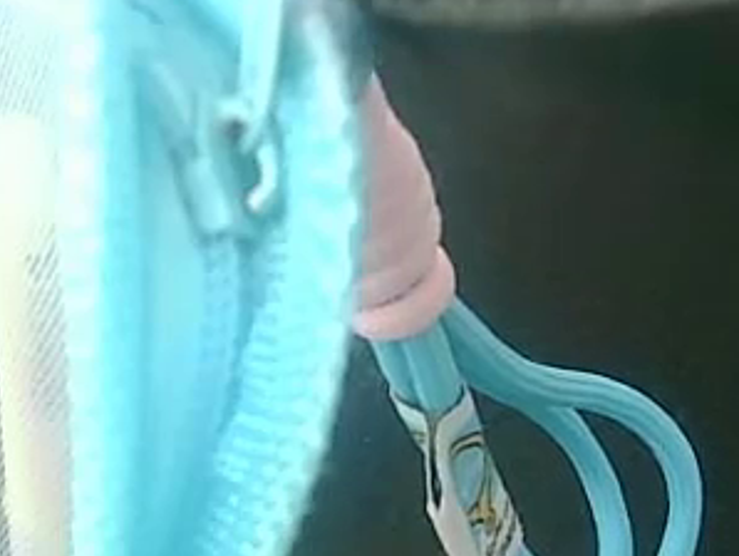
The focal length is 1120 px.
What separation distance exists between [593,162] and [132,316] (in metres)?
0.295

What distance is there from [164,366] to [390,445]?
22.3 cm

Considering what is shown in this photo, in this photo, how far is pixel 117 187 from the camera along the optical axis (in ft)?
0.309

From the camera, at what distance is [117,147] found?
94 mm

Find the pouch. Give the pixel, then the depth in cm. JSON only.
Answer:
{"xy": [177, 353], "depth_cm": 10.0}

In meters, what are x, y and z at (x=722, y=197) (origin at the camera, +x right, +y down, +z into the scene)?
(0.103, -0.023, 0.354)

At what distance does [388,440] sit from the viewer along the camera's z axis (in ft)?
1.045

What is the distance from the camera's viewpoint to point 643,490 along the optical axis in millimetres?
291

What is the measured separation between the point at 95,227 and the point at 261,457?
25 millimetres

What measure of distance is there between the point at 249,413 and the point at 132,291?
0.051 feet

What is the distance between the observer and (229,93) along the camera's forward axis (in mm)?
101

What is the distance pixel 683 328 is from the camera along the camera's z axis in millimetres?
325

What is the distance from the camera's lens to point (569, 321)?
0.334 metres

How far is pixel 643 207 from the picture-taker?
358 millimetres

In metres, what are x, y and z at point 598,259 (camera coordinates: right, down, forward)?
(0.067, -0.005, 0.348)
